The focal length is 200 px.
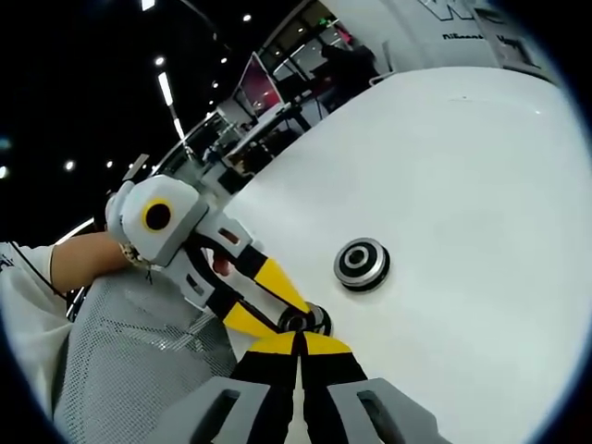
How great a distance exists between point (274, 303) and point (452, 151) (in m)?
0.280

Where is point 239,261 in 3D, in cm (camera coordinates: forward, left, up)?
(15.0, 4.7, -2.0)

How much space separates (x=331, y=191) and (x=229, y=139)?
3.648m

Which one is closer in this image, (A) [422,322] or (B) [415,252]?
(A) [422,322]

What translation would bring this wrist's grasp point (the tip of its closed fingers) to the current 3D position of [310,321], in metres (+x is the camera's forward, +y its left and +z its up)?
(0.008, -0.004, 0.000)

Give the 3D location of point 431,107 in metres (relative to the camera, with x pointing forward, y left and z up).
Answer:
(0.265, -0.270, 0.261)

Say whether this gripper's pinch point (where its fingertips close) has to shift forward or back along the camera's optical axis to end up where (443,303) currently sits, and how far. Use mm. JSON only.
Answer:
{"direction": "back", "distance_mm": 26}

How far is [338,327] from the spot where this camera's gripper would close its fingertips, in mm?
30

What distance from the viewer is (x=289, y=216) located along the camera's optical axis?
0.288 m

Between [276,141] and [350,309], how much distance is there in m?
2.514

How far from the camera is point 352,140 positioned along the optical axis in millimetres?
346

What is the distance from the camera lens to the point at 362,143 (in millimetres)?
315

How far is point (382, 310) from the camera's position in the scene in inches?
4.94

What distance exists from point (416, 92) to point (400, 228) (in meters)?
0.498

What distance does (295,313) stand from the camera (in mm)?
144

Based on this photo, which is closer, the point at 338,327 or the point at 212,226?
the point at 338,327

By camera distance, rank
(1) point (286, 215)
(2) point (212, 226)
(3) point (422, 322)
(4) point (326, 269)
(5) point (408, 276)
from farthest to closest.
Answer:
(1) point (286, 215) > (4) point (326, 269) > (2) point (212, 226) > (5) point (408, 276) > (3) point (422, 322)

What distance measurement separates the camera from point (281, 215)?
11.99 inches

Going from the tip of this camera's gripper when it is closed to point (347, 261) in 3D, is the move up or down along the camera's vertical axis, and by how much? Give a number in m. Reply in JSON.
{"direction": "up", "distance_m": 0.042}

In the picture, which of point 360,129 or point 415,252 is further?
point 360,129

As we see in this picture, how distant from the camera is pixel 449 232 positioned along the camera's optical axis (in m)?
0.126

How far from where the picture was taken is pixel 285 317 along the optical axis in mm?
147

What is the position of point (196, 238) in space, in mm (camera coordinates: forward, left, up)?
(160, 92, -2)

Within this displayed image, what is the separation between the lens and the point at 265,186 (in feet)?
1.463

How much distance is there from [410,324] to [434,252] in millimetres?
59

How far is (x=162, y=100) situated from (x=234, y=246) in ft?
13.154

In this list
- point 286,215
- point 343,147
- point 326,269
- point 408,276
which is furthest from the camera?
point 343,147
